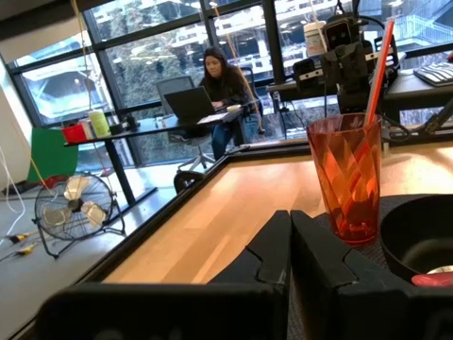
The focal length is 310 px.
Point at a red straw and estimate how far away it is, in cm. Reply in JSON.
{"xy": [381, 65], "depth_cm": 36.2}
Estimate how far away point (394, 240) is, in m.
0.326
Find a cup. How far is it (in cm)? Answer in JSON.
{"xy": [343, 141], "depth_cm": 34.4}
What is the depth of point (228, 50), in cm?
330.9
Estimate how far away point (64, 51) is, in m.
3.669
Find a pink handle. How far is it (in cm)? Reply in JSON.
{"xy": [452, 279], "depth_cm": 24.3}
